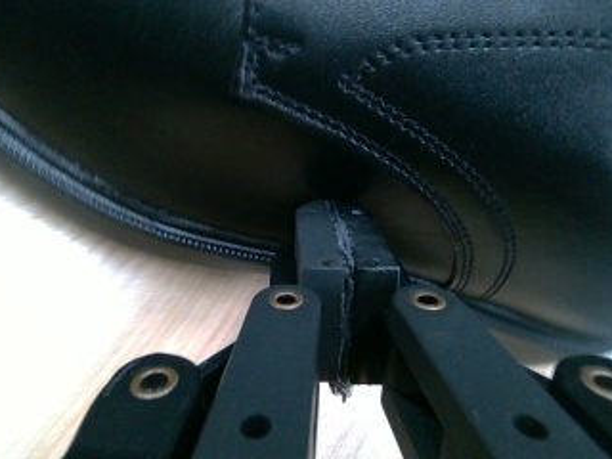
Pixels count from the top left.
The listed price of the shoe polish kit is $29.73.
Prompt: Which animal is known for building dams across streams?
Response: The beaver

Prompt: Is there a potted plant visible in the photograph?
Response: No, there is not.

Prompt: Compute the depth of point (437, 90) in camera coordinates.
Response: 8.5 cm

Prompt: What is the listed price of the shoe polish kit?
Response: $29.73

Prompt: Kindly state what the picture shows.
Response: The picture shows a close view of a black gripper in front of a dark leather shoe on a pale surface.

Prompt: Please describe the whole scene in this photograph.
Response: A dark leather shoe with decorative stitching rests on a pale surface with a wood-like grain. The black jaws of a gripper, fitted with brass-coloured fasteners, extend from the bottom of the view and meet in front of the shoe. Bright light falls on the surface at the left.

